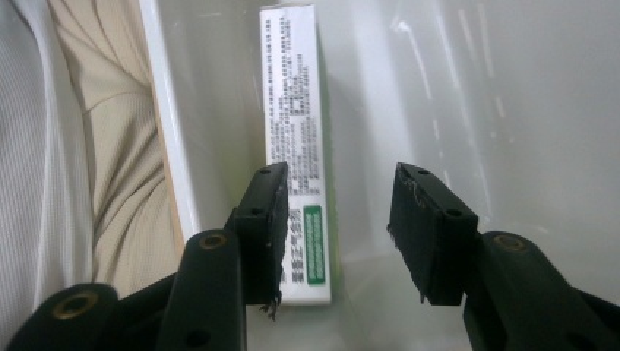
**Tell me the distance from the viewpoint to the surface at x=556, y=262.**
22.9 cm.

**Give me the range from the camera to the box seen at x=296, y=132.**
14.8 cm.

**How far away does the surface at x=47, y=256 sit from the point where this was shot?**
26.1 cm.

**What's the distance to the surface at x=307, y=287 from the camera position?**
14.6 cm.

